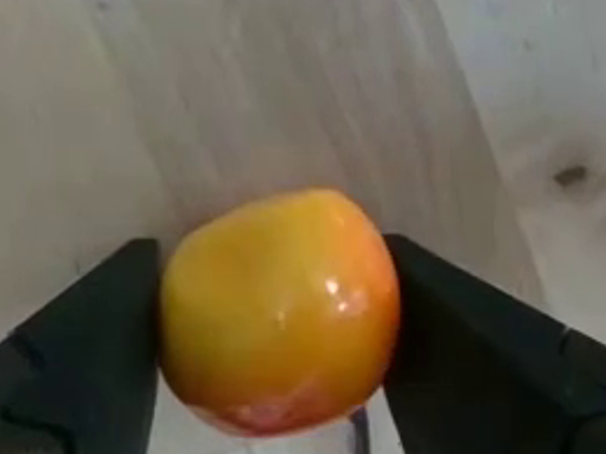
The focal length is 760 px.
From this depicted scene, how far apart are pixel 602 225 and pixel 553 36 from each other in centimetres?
2.7

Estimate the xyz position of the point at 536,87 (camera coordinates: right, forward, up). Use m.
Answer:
(0.031, 0.104, 0.019)

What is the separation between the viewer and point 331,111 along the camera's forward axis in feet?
0.335

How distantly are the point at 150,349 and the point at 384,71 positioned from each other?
47 millimetres

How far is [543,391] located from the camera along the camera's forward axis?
0.068m

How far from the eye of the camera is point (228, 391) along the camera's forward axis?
85 mm

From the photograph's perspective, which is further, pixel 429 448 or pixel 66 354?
pixel 429 448

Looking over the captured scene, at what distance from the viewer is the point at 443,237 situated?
109 millimetres

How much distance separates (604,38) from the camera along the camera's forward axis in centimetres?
10.3

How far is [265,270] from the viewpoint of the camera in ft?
0.279

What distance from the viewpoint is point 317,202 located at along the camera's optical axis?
0.091 meters

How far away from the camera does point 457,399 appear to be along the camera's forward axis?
83 millimetres

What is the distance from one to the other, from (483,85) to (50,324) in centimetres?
6.3

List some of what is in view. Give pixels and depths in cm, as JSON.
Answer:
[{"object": "small orange-yellow fruit", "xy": [279, 310], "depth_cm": 8.4}]

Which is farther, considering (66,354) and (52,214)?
(52,214)

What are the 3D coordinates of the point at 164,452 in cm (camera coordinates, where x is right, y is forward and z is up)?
(-2.0, 11.3, -3.3)

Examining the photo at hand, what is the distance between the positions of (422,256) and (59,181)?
0.160ft
